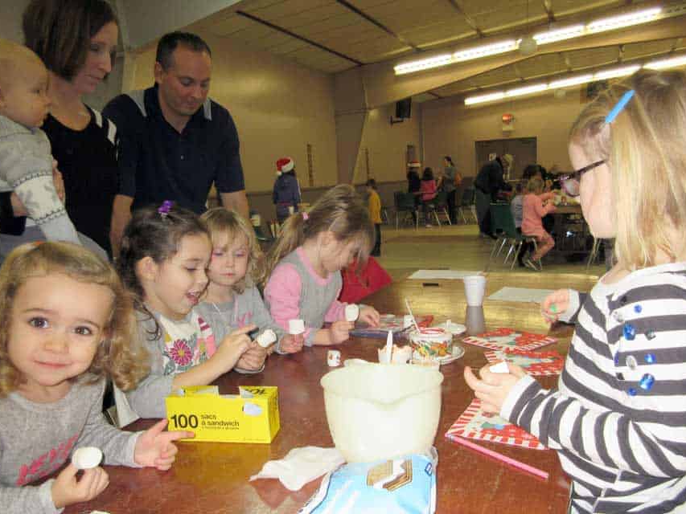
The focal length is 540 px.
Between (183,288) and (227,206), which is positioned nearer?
(183,288)

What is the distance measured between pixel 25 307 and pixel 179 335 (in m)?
0.53

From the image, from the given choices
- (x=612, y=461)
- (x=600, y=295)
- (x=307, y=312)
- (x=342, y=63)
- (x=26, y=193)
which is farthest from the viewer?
(x=342, y=63)

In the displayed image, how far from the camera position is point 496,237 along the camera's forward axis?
6.89m

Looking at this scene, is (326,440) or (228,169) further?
(228,169)

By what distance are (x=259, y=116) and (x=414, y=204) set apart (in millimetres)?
4443

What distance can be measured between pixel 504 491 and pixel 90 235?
53.9 inches

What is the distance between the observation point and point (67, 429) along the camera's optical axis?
101 centimetres

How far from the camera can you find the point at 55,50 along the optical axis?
4.96ft

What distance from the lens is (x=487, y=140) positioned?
15.8 metres

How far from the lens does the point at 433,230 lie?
11.8 m

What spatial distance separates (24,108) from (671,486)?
1579 mm

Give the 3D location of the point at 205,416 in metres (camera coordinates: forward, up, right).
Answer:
(0.94, -0.28, -0.24)

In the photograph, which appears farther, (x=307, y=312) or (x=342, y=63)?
(x=342, y=63)

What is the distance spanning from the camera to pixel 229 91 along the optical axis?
339 inches

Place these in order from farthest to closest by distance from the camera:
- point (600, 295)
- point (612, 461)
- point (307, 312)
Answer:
point (307, 312) > point (600, 295) > point (612, 461)

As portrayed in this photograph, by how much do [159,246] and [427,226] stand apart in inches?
456

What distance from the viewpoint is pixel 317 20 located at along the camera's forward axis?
27.0 feet

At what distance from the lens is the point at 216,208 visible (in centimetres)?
189

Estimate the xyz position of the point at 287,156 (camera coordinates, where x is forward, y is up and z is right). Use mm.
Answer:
(10149, 1895, -1041)

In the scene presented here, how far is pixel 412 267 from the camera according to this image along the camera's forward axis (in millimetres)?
6826

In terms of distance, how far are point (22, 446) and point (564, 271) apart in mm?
6030

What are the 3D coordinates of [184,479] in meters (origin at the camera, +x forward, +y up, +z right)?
(0.81, -0.33, -0.24)
